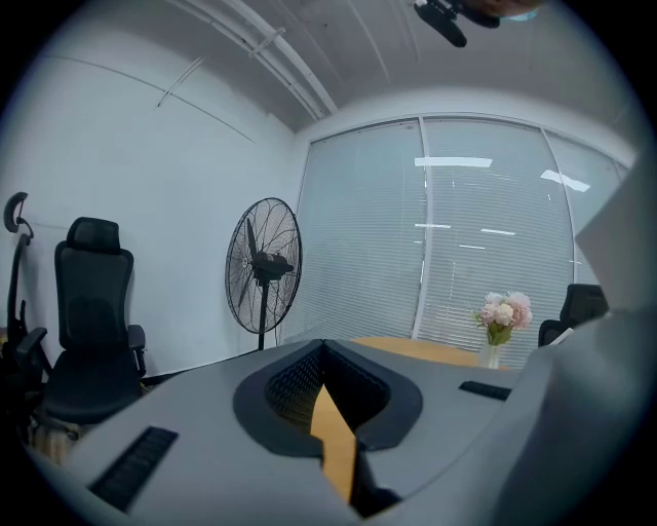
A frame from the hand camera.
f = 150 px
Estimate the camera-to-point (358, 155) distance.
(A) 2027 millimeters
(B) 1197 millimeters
(B)
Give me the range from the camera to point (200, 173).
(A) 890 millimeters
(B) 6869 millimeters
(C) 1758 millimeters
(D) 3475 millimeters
(A)
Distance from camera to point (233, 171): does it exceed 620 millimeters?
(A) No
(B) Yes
(B)
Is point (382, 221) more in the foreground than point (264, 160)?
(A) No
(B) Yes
(B)
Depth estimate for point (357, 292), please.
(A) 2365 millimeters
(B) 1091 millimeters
(B)
